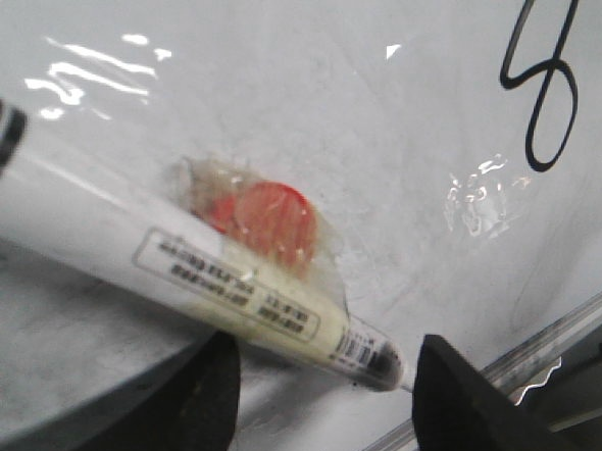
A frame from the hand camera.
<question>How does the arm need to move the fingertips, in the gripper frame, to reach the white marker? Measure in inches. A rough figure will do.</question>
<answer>1 inch to the left, 2 inches up, 1 inch back</answer>
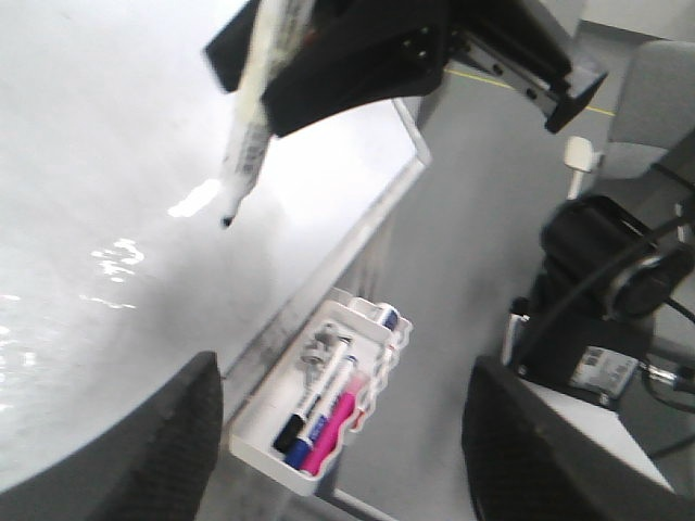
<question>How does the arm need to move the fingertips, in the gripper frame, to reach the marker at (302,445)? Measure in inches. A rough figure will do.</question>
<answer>1 inch to the left, 10 inches down, 11 inches forward</answer>
